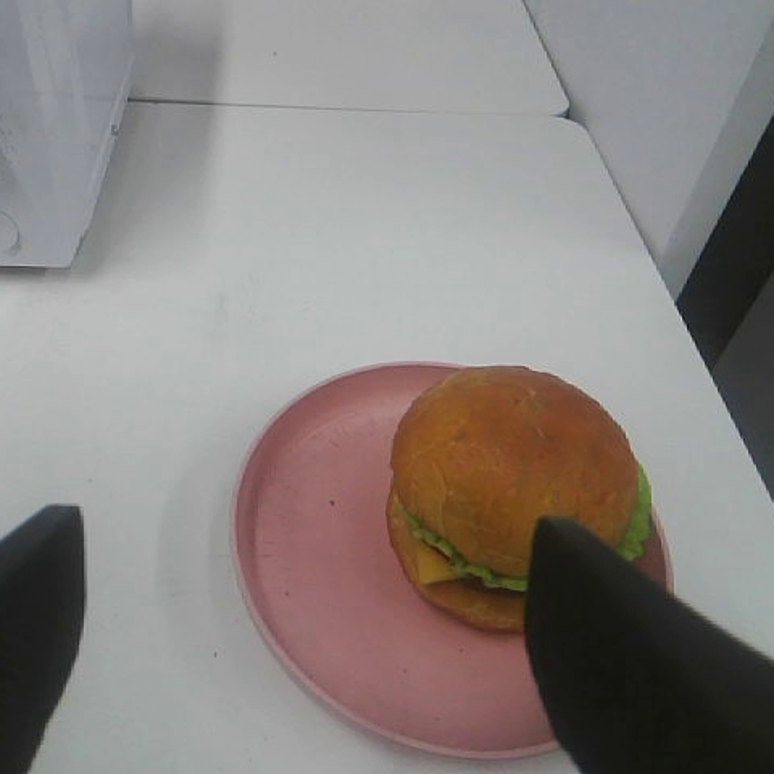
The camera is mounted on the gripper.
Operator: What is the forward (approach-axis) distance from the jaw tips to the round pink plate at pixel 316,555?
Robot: about 225 mm
